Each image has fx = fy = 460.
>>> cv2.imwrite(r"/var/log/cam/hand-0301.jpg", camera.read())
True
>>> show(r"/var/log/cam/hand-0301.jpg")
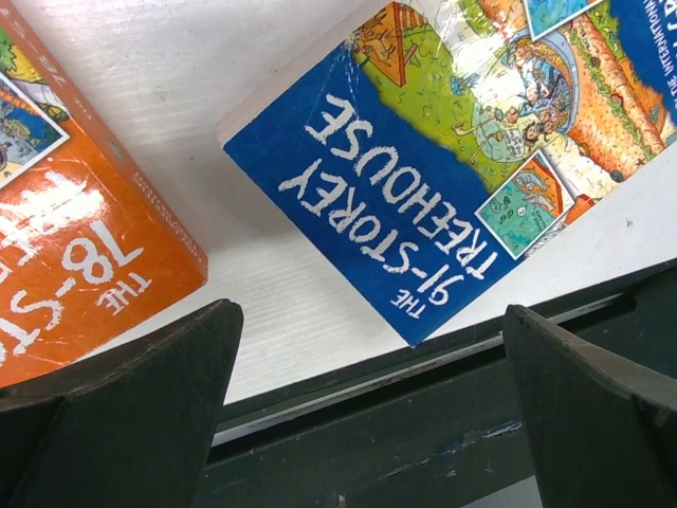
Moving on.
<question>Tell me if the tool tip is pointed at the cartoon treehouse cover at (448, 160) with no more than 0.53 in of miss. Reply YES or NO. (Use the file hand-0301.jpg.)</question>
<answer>NO</answer>
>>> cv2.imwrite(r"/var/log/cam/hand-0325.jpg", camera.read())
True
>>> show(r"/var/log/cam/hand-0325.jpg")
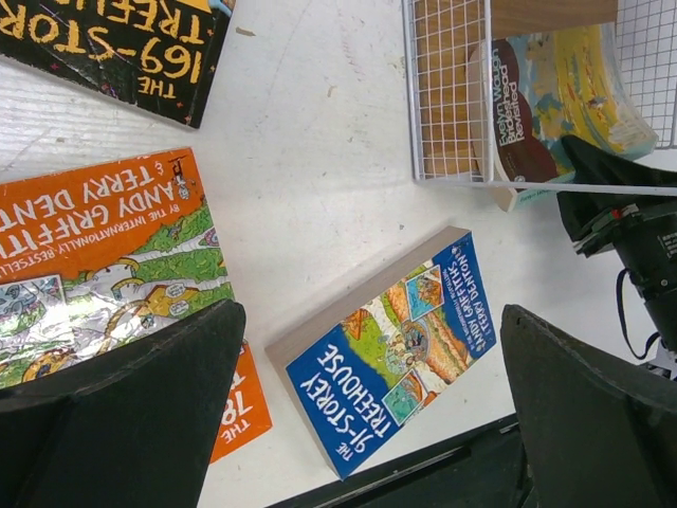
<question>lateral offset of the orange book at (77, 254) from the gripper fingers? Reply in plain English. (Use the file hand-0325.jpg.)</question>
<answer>The sideways correction needed to align the end effector with the orange book at (77, 254) is 6.0 in to the left.</answer>
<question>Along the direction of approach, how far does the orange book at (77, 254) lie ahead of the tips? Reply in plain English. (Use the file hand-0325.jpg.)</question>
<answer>Along the gripper's pointing direction, the orange book at (77, 254) lies ahead of the fingertips by 2.6 in.</answer>
